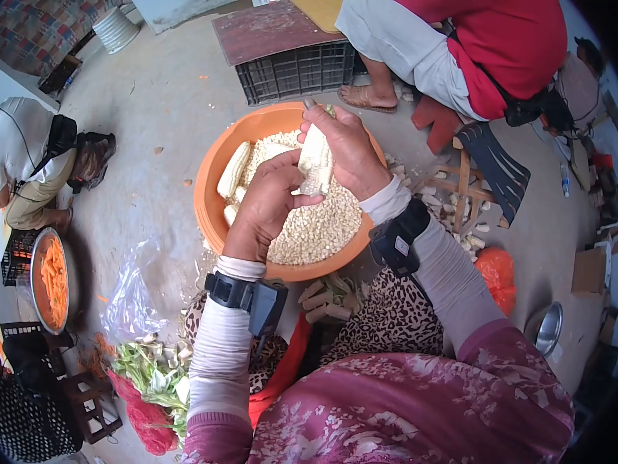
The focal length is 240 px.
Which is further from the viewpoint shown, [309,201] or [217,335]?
[309,201]

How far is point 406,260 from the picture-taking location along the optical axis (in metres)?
0.248

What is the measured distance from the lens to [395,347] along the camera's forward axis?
1.215ft

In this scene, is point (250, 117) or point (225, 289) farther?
point (250, 117)

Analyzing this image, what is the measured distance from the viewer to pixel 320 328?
0.657 meters

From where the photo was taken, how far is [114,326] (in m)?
0.575

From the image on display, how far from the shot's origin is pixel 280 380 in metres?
0.338

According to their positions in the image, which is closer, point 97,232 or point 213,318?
point 213,318

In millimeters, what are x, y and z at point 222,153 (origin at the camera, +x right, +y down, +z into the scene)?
(-246, -227, 627)

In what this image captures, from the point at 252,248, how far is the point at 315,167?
0.425 ft

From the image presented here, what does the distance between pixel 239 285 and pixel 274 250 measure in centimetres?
38.7

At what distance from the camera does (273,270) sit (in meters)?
0.642

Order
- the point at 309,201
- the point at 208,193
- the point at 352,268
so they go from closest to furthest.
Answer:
the point at 309,201, the point at 208,193, the point at 352,268

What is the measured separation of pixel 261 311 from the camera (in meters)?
0.247

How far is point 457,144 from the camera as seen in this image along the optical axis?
46.9cm

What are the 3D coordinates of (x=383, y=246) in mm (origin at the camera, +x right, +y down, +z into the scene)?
(78, 15, 238)

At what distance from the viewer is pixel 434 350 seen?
35.0 cm

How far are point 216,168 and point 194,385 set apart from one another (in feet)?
1.824

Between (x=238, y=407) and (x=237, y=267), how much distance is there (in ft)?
0.563

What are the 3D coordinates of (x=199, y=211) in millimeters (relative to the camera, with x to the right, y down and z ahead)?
(-277, -51, 558)

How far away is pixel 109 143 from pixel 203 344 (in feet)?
3.872

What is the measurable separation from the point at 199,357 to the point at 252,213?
193 mm

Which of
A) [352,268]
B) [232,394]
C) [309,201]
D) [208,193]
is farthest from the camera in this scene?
[352,268]
